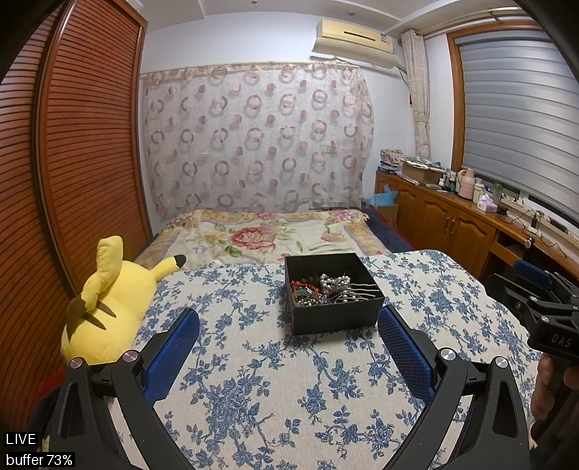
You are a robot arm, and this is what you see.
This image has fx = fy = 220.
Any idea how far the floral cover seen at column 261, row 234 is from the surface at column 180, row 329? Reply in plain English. Measured point to point, the floral cover seen at column 261, row 234 and the surface at column 180, row 329 are 1.179 m apart.
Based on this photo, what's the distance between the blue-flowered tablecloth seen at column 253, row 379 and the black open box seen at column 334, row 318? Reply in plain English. From the blue-flowered tablecloth seen at column 253, row 379 to the black open box seen at column 334, row 318 it is 0.133 m.
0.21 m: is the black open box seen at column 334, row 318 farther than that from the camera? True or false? true
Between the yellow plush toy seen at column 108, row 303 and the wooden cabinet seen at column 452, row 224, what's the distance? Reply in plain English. Between the yellow plush toy seen at column 108, row 303 and the wooden cabinet seen at column 452, row 224, the distance is 1.851 m.
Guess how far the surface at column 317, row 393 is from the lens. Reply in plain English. The z-distance from the camera to the surface at column 317, row 393 is 0.213 m.
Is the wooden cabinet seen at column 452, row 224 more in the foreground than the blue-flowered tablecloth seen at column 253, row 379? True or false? false
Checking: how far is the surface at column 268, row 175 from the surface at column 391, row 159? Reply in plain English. A string stretched from the surface at column 268, row 175 to the surface at column 391, row 159 would measure 1.273 m.
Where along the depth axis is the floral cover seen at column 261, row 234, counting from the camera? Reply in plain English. From the viewpoint of this photo, the floral cover seen at column 261, row 234 is 1.259 m away.
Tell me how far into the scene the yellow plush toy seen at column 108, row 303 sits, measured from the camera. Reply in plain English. In camera coordinates, the yellow plush toy seen at column 108, row 303 has a depth of 0.427 m.
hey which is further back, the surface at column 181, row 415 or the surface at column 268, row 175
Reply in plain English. Of the surface at column 181, row 415 and the surface at column 268, row 175, the more distant from the viewpoint is the surface at column 268, row 175.
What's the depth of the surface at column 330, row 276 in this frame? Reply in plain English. The surface at column 330, row 276 has a depth from the camera of 0.397 m.
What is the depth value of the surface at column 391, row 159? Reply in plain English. The picture puts the surface at column 391, row 159 at a depth of 2.006 m.
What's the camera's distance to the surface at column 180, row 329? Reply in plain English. From the viewpoint of this photo, the surface at column 180, row 329 is 0.089 m away.
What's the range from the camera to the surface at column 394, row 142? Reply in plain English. The distance from the camera to the surface at column 394, row 142 is 2.074 m.
